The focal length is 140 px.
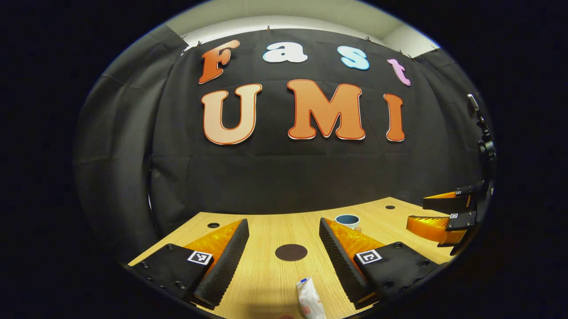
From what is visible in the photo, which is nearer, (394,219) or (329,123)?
(394,219)

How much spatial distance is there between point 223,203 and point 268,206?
261mm

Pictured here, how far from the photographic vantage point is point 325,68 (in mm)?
650

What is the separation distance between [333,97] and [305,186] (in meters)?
0.577

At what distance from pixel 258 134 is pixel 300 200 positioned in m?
0.446

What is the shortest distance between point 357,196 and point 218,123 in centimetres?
92.2

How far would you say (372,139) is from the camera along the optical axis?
68.6cm

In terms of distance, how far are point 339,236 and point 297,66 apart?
0.899m

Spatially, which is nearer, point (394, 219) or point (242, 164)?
point (394, 219)

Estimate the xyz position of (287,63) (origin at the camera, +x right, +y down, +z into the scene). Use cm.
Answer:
(2.0, -66.5, 64.4)

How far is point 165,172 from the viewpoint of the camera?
56.8 cm

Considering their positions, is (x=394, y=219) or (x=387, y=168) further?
(x=387, y=168)

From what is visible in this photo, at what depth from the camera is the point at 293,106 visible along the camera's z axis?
0.687 meters

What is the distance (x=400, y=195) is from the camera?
0.663m

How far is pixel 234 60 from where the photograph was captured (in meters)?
0.630

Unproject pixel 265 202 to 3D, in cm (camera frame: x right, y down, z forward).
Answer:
(-10.1, 24.2, 73.1)

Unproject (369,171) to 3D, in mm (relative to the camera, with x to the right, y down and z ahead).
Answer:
(486, 55, 698)

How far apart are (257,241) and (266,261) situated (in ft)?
0.374

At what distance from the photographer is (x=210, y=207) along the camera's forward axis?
2.367ft

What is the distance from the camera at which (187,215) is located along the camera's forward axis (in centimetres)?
65.6

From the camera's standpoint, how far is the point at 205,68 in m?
0.632
